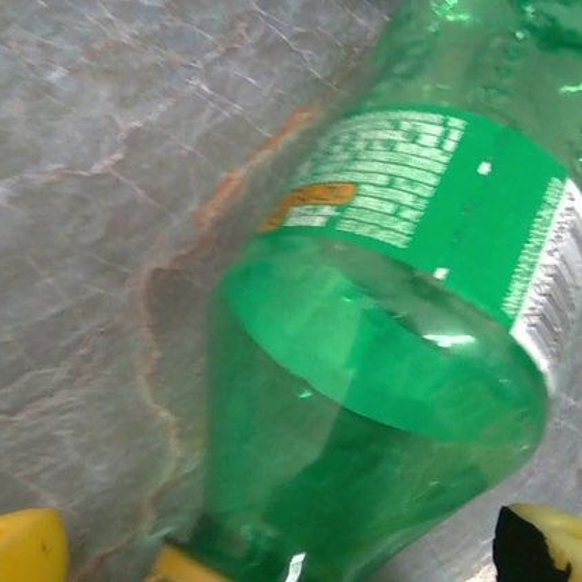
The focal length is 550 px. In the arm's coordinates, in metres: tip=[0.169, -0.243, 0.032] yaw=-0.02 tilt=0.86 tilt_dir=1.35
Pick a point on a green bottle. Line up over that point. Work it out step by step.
Green bottle: at (387, 347)
Going straight down, the gripper lands at: (275, 535)
Gap right in the picture ≈ 0.009 m
Gap up in the picture ≈ 0.022 m
Picture right, in the arm's axes = (cos(yaw), sin(yaw)) = (cos(-0.02), sin(-0.02)) = (1.000, -0.020)
Picture up, in the arm's axes = (-sin(yaw), cos(yaw)) = (0.020, 1.000)
Move = gap right × picture right + gap up × picture up = 0.009 × (1.000, -0.020) + 0.022 × (0.020, 1.000) = (0.009, 0.022) m
New position = tip + move = (0.169, -0.243) + (0.009, 0.022) = (0.178, -0.221) m
Length of the move = √(0.009² + 0.022²) = 0.024 m
Lined up already (within 0.02 m)? 0.024 ≥ 0.02, so no
